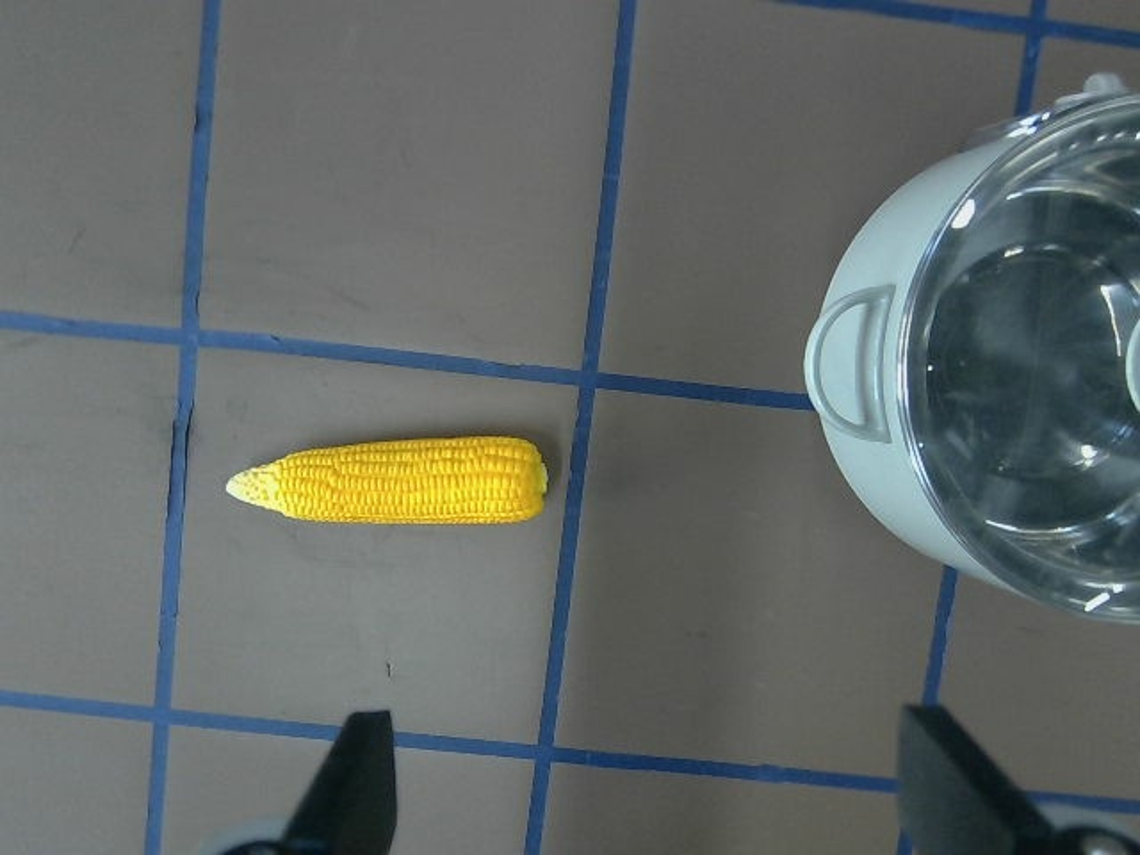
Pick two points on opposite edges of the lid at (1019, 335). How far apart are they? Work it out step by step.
Real span ≈ 20.1 cm
Opposite edges: (1019, 143), (1019, 588)
Span in pixels = 588 - 143 = 445 px
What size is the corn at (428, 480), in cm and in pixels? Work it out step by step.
Real span ≈ 18.2 cm
Opposite edges: (230, 480), (545, 480)
Span in pixels = 545 - 230 = 315 px
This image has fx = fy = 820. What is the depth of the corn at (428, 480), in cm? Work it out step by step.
Distance from the camera = focal length · real span / span in pixels = 820 · 18.2 / 315 = 47.4 cm
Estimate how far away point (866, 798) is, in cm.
52.7
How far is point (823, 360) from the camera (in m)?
0.414
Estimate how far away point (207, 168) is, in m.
0.481
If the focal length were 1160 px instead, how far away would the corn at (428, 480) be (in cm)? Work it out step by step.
Distance from the camera = focal length · real span / span in pixels = 1160 · 18.2 / 315 = 67.0 cm
